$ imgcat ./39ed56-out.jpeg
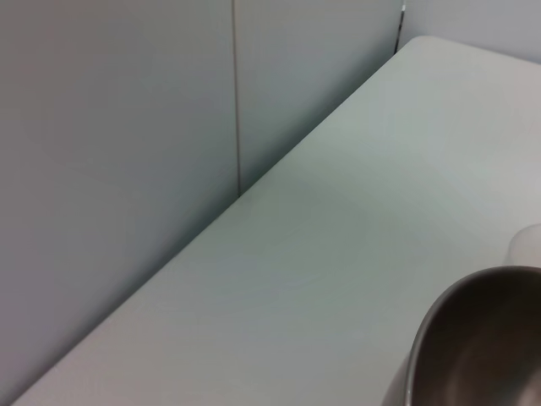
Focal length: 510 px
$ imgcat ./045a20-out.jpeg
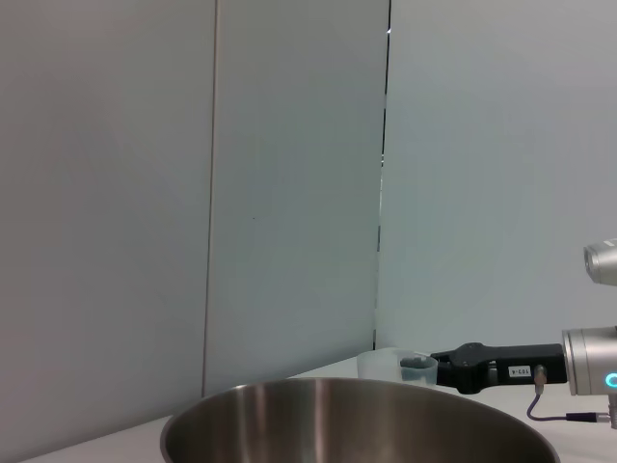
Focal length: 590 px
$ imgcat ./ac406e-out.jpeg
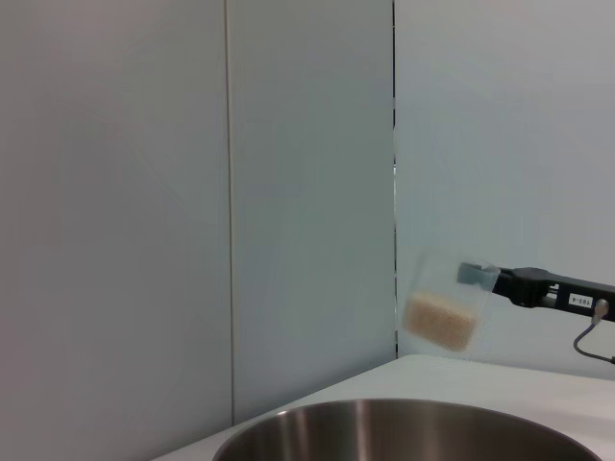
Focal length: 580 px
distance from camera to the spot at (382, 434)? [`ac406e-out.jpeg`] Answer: Around 16.7 in
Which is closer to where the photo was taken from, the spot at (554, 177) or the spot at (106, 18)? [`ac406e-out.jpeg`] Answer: The spot at (106, 18)
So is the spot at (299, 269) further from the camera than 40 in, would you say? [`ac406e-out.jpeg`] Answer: No
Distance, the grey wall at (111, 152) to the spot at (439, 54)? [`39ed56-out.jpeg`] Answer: Around 19.4 in
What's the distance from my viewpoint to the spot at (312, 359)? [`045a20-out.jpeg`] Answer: Around 32.6 in
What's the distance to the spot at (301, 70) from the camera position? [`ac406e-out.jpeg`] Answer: Around 29.3 in
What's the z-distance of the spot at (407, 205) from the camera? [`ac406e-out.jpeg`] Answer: Around 37.0 in
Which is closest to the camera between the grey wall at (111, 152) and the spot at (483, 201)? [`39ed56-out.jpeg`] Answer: The grey wall at (111, 152)
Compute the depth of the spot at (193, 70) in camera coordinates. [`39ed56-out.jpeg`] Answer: Around 14.2 in
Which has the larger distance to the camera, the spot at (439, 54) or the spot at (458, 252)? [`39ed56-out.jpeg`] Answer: The spot at (439, 54)
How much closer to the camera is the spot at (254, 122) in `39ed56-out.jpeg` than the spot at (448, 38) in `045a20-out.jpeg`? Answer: 16.3 in
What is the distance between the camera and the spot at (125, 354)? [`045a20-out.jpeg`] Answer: Around 22.6 in
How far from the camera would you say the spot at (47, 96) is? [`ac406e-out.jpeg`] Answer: Around 18.8 in
